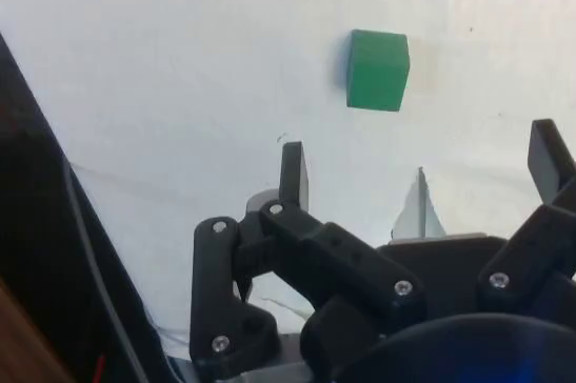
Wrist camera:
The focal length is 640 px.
I'd like to know the width of the green cube at (376, 69).
A. 16 mm
B. 29 mm
C. 51 mm
D. 90 mm
Answer: C
Where along the depth axis is the green cube at (376, 69), counting from the camera?
A. 1001 mm
B. 165 mm
C. 301 mm
D. 549 mm
Answer: D
